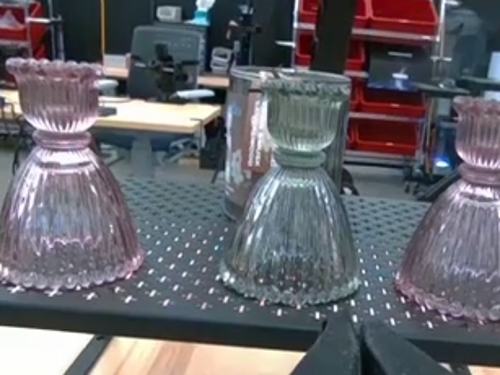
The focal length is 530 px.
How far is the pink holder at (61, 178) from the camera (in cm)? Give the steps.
Physical size ≈ 9.3 cm
Edge pixels: (63, 289), (83, 63)
Size in pixels = sqrt((83 - 63)^2 + (289 - 63)^2) = 227 px
Depth = focal length * physical size / size in pixels = 530 * 9.3 / 227 = 21.7 cm
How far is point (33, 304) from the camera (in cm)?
20.9
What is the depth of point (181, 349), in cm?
43.4
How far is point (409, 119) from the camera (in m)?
4.20
